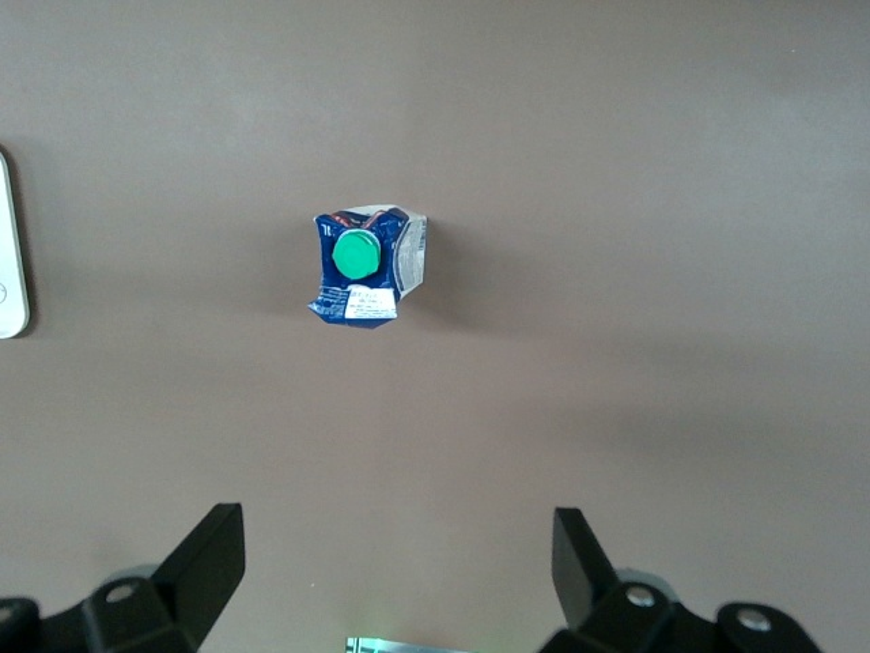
Query: How much reach is still needed along the approach axis to get level with the green cap @ [355, 255]? Measure in centimeters.
Result: Roughly 20.6 centimeters ahead of the tips.
